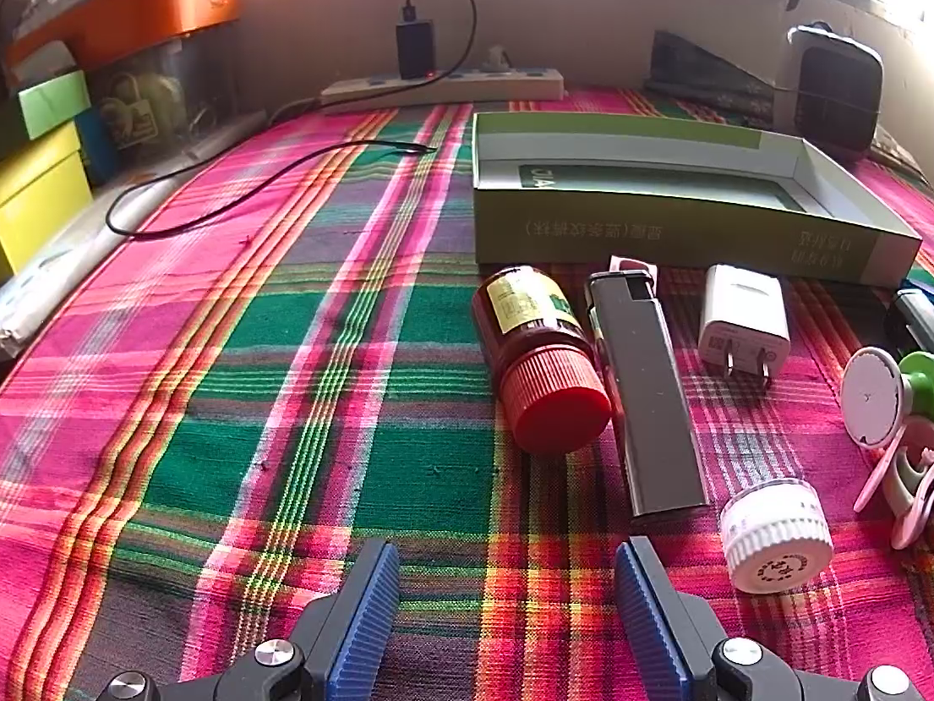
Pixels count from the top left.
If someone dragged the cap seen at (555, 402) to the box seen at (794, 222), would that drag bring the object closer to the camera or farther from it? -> farther
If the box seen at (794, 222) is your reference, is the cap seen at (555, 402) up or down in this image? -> down
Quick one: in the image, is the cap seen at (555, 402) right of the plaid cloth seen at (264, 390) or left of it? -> right
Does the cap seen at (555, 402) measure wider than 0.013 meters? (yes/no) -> yes
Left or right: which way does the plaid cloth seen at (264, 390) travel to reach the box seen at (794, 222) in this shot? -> right
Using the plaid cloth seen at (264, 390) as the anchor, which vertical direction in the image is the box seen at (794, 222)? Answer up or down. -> up
